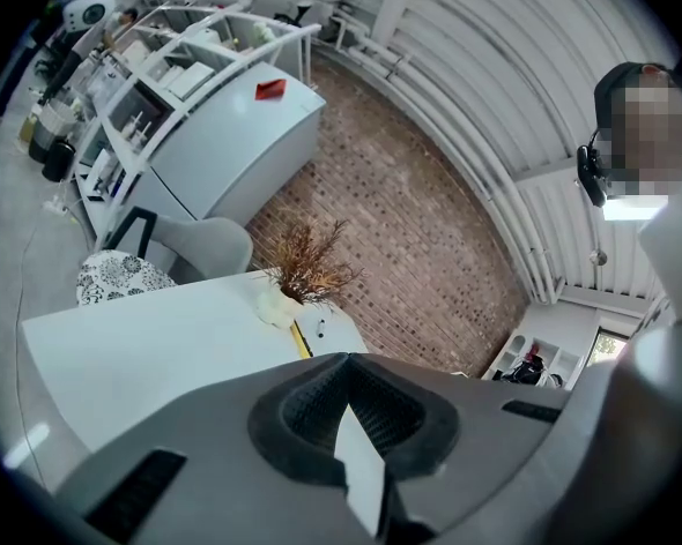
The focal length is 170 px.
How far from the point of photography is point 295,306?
15.62 inches

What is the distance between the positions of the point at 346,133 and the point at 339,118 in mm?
175

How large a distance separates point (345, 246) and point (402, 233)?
530 mm

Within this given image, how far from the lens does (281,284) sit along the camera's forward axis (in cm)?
38.9

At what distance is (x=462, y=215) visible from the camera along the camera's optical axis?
1.540 m

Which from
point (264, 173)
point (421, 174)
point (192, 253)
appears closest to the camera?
point (192, 253)

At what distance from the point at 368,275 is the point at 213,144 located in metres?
1.356

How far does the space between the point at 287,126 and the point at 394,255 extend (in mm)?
1219

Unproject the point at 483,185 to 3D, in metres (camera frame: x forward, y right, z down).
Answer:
(1.362, 1.454, -0.888)

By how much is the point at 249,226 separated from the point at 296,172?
0.562 m

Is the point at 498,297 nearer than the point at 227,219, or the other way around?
the point at 227,219

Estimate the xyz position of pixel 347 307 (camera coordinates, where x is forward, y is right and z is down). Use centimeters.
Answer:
(146.7, 5.3, 30.0)

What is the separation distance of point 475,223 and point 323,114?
1883 mm

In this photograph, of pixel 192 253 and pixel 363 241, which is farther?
pixel 363 241

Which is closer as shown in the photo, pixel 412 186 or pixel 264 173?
pixel 264 173

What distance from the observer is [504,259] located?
171.7cm

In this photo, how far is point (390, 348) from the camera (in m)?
1.581

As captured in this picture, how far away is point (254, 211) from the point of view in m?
1.159

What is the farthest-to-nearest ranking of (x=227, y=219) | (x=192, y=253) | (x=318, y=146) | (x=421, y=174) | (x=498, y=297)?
1. (x=498, y=297)
2. (x=421, y=174)
3. (x=318, y=146)
4. (x=227, y=219)
5. (x=192, y=253)

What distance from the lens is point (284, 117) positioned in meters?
0.655

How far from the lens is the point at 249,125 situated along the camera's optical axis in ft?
2.077

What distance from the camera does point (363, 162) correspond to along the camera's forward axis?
1336 millimetres

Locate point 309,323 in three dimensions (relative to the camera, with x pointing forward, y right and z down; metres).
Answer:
(0.583, -0.109, 0.177)
